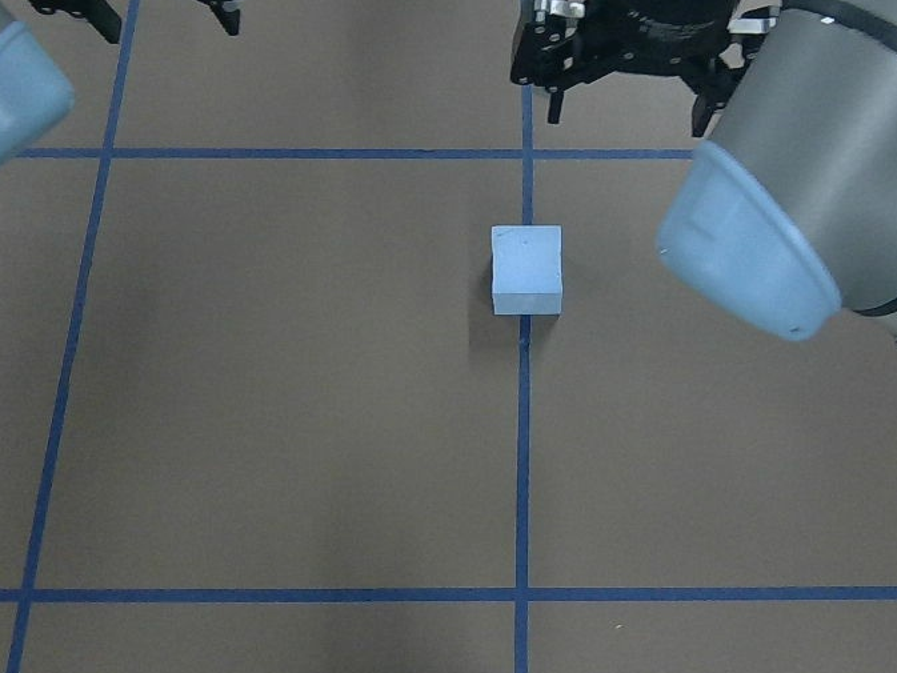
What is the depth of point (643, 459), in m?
0.795
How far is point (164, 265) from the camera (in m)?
0.857
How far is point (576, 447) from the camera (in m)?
0.800
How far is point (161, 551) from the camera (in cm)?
76.5
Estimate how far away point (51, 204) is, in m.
0.871
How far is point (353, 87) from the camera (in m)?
0.926
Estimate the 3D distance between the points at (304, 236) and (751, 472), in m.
0.454
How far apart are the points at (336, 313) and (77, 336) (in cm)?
22.7
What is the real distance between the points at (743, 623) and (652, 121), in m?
0.462
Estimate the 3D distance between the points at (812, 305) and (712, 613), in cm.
49.9
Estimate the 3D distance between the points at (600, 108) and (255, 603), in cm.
54.2
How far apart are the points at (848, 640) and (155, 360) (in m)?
0.630
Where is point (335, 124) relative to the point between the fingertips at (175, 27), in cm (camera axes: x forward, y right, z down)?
21.4, 7.0, 4.0
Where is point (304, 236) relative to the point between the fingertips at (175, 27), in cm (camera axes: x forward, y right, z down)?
17.3, 5.1, 15.0
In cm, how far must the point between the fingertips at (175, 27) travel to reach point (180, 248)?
24.0
